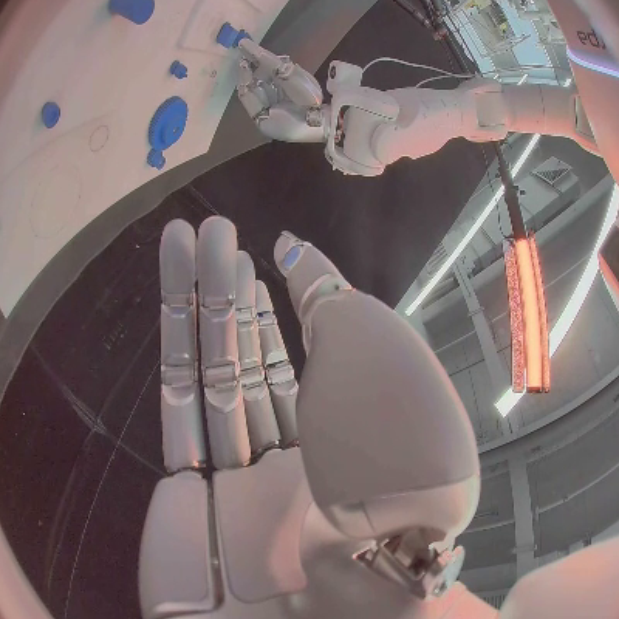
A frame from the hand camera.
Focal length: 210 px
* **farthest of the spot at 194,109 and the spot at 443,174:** The spot at 443,174
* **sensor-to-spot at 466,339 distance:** 6.2 ft
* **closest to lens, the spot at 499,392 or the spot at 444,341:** The spot at 499,392
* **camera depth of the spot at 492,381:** 4.2 ft
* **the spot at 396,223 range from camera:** 3.4 ft
